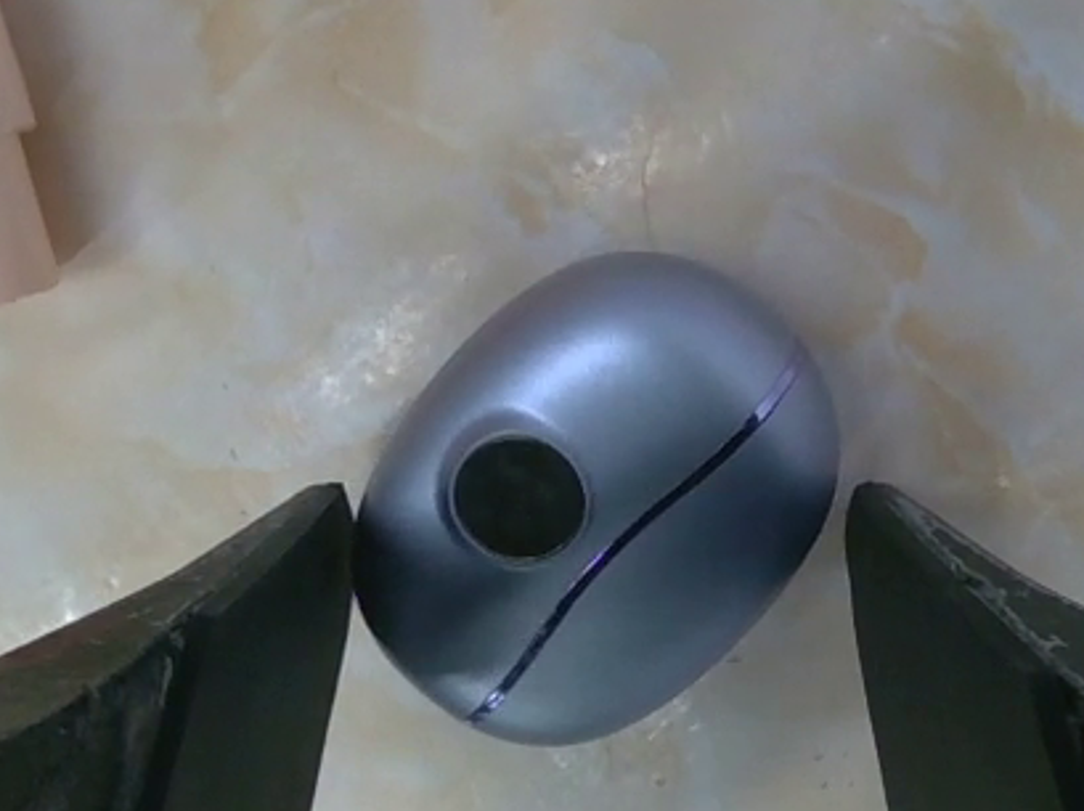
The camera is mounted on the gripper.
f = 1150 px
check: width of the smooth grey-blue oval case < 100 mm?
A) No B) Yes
B)
